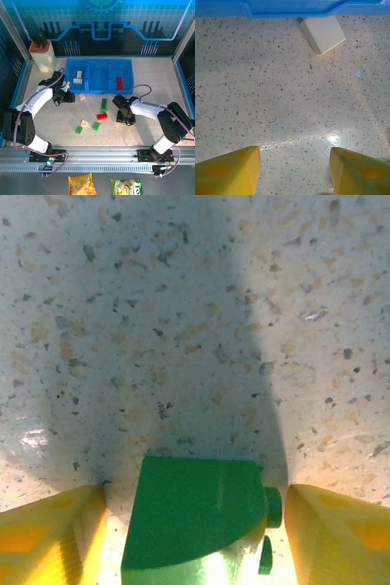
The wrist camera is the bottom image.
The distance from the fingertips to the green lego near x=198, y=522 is 2.5 cm.
